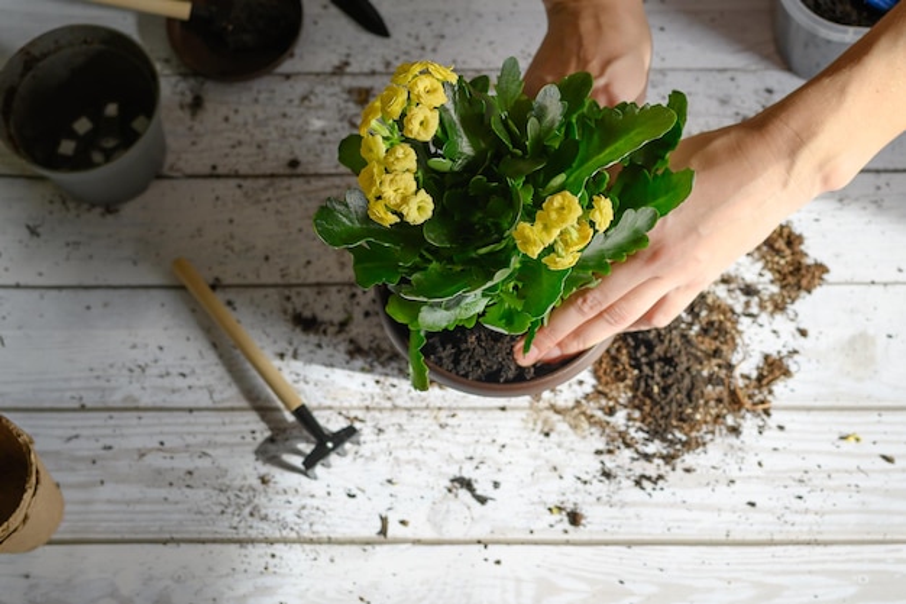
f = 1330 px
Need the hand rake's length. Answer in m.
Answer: 0.177
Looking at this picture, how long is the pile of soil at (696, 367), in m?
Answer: 0.202
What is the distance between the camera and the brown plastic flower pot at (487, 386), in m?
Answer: 0.848
